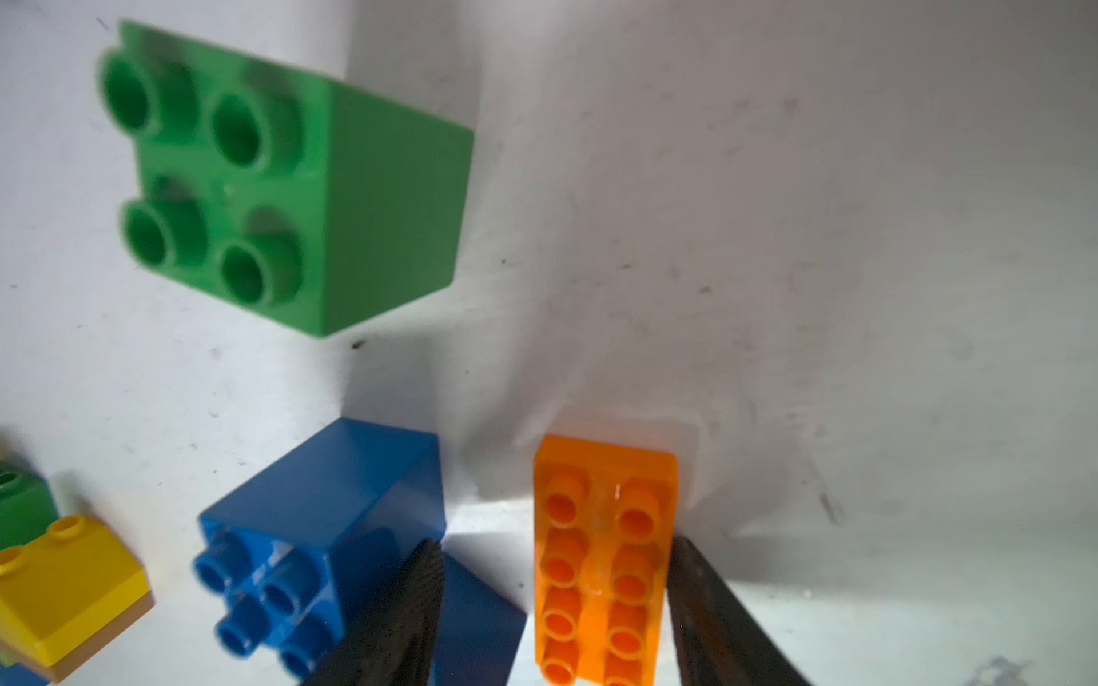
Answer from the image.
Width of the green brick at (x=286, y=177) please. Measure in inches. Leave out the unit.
1.2
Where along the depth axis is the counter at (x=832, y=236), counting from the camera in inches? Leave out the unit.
2.7
